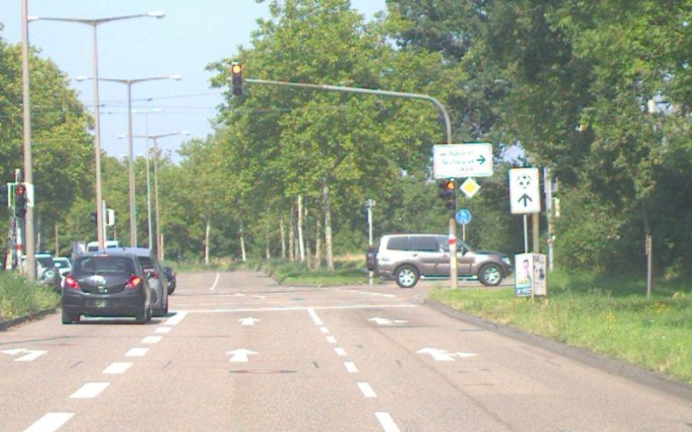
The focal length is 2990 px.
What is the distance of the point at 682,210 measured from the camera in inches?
2894

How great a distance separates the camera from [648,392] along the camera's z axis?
30.6m

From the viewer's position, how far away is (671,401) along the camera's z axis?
2883cm

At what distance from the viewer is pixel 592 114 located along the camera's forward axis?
205ft

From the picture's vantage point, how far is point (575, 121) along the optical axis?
65200 mm

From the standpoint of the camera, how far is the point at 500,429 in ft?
81.4
